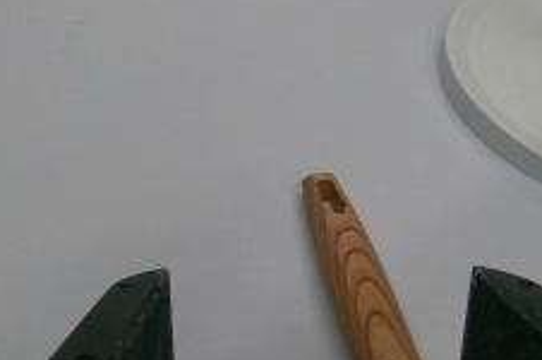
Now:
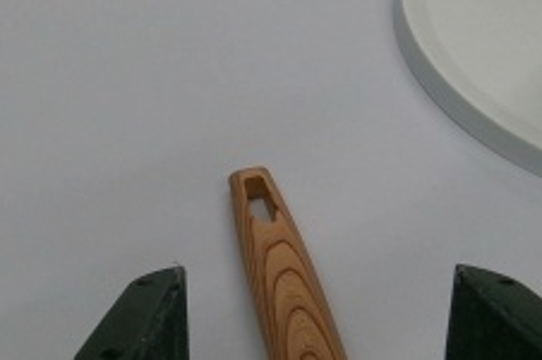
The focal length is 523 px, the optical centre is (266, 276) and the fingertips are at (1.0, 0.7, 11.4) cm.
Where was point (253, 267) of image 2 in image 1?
[324, 248]
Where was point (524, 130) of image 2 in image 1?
out of view
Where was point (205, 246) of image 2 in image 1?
[278, 238]
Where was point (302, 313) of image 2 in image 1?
[369, 283]
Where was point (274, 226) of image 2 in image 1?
[343, 217]
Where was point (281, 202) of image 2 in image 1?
[348, 201]
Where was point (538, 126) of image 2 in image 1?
out of view
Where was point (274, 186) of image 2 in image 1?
[341, 188]
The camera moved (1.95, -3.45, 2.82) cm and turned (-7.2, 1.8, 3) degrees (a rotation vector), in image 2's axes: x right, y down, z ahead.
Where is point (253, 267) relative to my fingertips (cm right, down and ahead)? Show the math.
In image 1: (324, 248)
Lens distortion: small
Without the rotation = (324, 248) rotated by (7.2, -1.8, -3) degrees = (305, 179)
Disparity in y = 179 - 267 = -88 px
Pixels from centre = 179 - 276 = -97 px
Depth = (focal length · move down - pixels from centre · move ahead) / disparity = (523 · (-3.45) - (-97) · 2.82) / (-88) = (-1804.35 - (-273.54)) / (-88) = -1530.81 / (-88) = 17.4 cm
Right of the camera = (x - centre x) · depth / focal length = (253 - 266) · 17.4 / 523 = -0.4 cm
Down from the camera = (y - centre y) · depth / focal length = (267 - 276) · 17.4 / 523 = -0.3 cm
Offset = (right, down, depth) - fingertips = (-0.4, -0.3, 17.4) - (1.0, 0.7, 11.4) = (-1.4, -1.0, 6.0) cm
Is that point where the fingertips would close? no
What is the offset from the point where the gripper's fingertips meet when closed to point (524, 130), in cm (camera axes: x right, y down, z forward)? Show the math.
In image 1: out of view, so can't triangulate
Depth by eye ≈ 20.8 cm
Right of the camera = (x - centre x) · depth / focal length = (524 - 266) · 20.8 / 523 = 10.3 cm
Down from the camera = (y - centre y) · depth / focal length = (130 - 276) · 20.8 / 523 = -5.8 cm
Offset = (right, down, depth) - fingertips = (10.3, -5.8, 20.8) - (1.0, 0.7, 11.4) = (9.3, -6.5, 9.4) cm
Is that point where the fingertips would close? no
